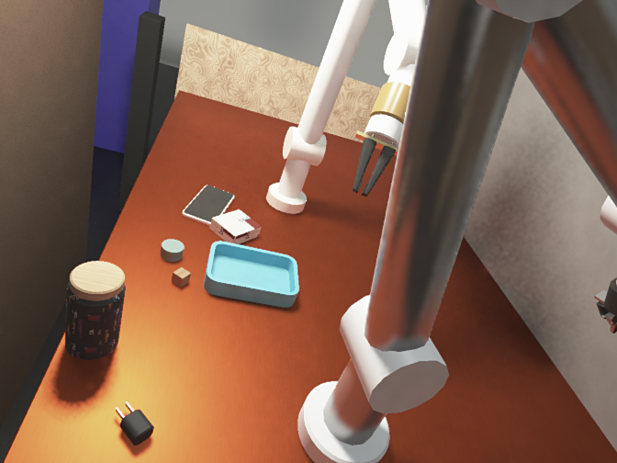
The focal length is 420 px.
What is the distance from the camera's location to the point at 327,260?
96.0 centimetres

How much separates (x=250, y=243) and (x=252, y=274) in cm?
10.4

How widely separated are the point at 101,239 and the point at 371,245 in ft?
5.12

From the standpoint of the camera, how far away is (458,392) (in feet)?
2.46

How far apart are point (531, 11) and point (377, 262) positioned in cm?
25.4

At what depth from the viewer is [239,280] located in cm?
80.5

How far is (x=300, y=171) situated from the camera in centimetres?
103.3

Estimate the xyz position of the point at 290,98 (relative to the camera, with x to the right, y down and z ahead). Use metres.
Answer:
(-0.067, -0.504, 1.616)

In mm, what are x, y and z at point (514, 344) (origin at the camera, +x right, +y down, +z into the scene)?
(456, 249, 926)

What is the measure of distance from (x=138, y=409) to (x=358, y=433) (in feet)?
0.91

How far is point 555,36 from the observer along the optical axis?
28.8 cm

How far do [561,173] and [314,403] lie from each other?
0.81 meters

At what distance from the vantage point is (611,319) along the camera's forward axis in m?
0.66

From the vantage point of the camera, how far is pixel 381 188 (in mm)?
1410

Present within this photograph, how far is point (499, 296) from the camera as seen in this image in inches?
42.36

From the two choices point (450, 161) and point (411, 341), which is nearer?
point (450, 161)

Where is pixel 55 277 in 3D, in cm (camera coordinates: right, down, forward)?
(-89.4, 16.5, 153.1)

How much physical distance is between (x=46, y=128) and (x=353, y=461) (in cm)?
112.0

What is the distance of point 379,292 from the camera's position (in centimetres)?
43.6
